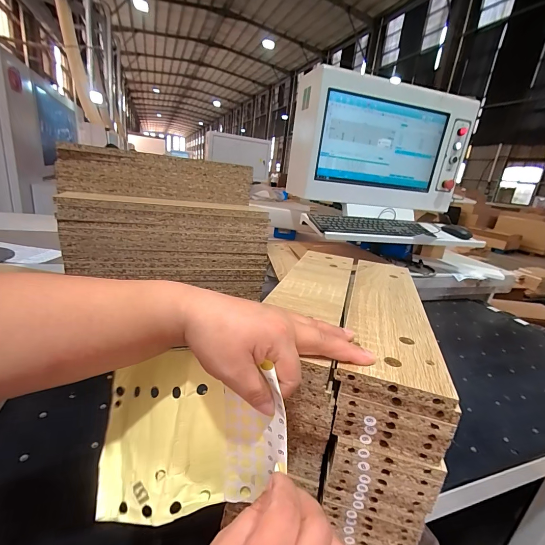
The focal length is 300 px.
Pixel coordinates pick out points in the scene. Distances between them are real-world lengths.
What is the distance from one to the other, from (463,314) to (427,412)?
956 mm

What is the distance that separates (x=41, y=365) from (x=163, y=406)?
0.324 ft

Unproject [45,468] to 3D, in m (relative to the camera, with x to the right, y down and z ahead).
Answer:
(-0.291, 0.251, 0.387)

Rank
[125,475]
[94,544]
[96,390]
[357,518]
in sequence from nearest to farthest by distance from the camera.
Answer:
[125,475] < [357,518] < [94,544] < [96,390]

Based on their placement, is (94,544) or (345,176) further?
(345,176)

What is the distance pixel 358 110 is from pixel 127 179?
73.0 cm

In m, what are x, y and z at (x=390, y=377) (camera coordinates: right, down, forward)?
(0.094, 0.084, 0.241)

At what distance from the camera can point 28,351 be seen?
20.7cm

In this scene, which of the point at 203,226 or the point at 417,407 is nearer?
the point at 417,407

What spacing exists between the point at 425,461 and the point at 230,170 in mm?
592

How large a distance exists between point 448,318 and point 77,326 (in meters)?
1.060

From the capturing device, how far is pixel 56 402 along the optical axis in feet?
1.635

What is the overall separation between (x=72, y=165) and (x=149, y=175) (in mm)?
130

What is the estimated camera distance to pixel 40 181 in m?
1.974

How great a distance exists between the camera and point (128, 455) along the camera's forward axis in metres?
0.267

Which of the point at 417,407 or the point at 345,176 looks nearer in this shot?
the point at 417,407

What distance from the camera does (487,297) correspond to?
3.960 ft

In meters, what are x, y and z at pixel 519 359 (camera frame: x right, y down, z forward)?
(0.644, 0.227, 0.789)

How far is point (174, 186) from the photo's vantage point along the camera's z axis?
0.626 metres

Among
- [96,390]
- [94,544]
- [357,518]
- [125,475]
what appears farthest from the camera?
[96,390]

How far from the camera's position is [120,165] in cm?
57.9

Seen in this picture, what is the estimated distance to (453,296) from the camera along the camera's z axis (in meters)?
1.157

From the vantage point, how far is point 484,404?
0.612m
